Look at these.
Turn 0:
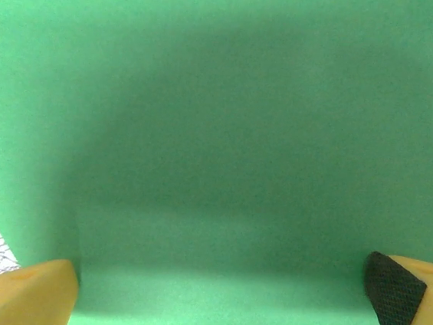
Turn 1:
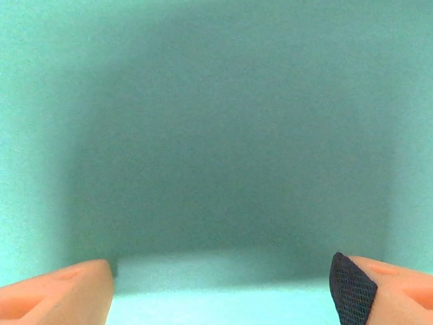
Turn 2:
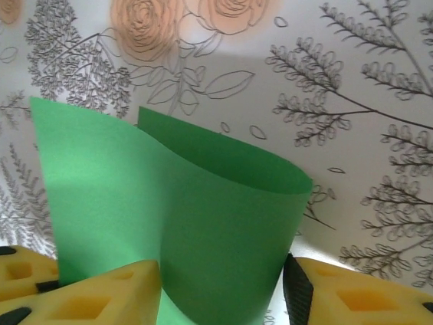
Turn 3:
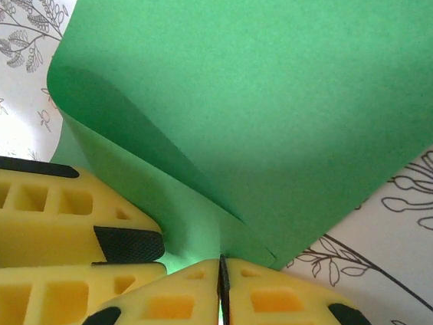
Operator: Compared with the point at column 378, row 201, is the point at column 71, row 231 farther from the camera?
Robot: Yes.
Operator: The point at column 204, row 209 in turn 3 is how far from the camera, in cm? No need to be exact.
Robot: Roughly 9 cm.
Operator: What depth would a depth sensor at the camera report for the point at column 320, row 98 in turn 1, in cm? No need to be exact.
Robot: Roughly 9 cm.
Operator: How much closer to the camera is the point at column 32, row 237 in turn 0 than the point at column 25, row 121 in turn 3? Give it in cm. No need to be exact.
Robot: 5 cm.
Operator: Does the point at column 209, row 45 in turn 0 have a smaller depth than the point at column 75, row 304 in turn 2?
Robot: No.
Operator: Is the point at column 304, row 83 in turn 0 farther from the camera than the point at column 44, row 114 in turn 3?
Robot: No.
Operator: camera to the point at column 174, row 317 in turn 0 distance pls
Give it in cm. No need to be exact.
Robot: Roughly 10 cm.
